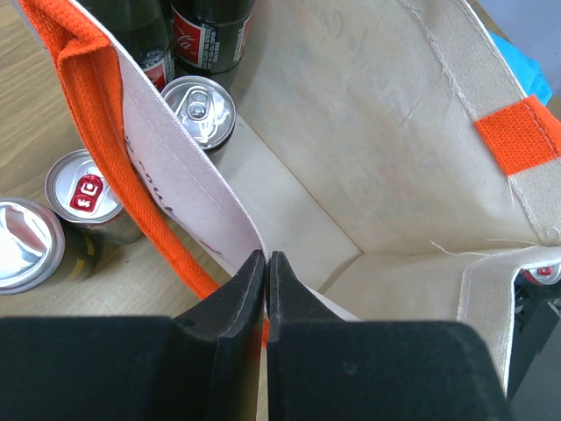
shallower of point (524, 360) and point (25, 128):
Point (25, 128)
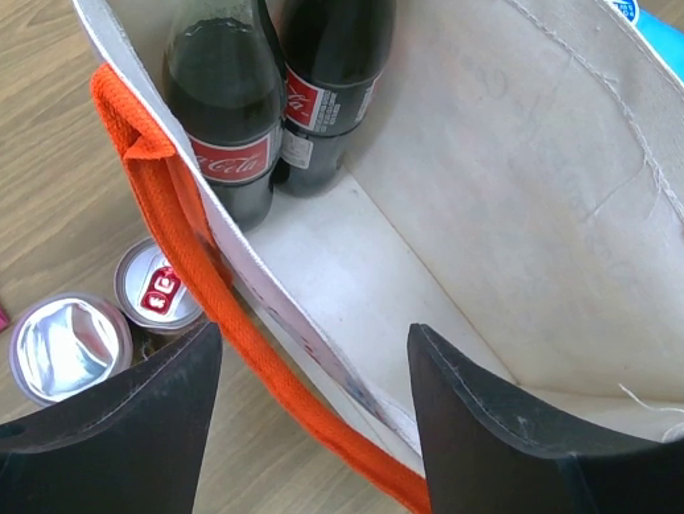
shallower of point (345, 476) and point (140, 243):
Point (140, 243)
